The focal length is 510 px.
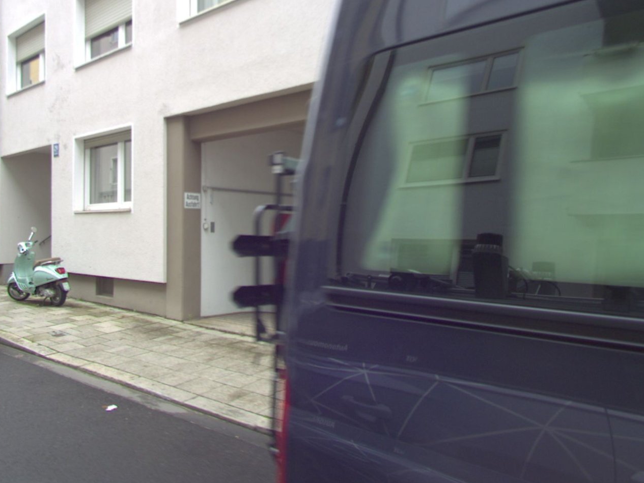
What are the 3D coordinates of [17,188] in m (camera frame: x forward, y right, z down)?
(11.76, -7.63, -1.29)

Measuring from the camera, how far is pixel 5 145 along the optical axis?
1121 cm

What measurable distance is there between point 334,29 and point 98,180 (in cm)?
966

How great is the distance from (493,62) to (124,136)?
857 centimetres

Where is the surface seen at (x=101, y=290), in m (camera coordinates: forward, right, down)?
(9.22, -4.19, 0.92)

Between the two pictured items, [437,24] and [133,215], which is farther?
[133,215]

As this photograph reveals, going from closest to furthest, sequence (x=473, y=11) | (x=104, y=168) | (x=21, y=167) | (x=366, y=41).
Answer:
(x=473, y=11)
(x=366, y=41)
(x=104, y=168)
(x=21, y=167)

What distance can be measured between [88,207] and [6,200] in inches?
149

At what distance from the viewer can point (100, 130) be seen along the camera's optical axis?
883cm

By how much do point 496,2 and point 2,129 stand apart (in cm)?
1326

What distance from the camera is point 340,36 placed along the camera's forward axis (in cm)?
134

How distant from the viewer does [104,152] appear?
9.77m

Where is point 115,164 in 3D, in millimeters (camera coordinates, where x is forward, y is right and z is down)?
(9602, -4111, -1492)

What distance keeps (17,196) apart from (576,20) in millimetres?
13398

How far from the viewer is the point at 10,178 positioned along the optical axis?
11.6 m

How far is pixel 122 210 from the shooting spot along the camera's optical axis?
29.0 feet

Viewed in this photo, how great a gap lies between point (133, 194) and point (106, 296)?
6.98ft

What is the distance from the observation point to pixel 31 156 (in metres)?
12.1

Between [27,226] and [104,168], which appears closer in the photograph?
[104,168]

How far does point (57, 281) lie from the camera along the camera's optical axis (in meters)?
8.42

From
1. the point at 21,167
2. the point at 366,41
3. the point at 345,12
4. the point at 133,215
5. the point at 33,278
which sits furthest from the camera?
the point at 21,167

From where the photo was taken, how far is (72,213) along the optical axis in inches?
370

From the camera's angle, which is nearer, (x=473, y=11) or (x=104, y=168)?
(x=473, y=11)
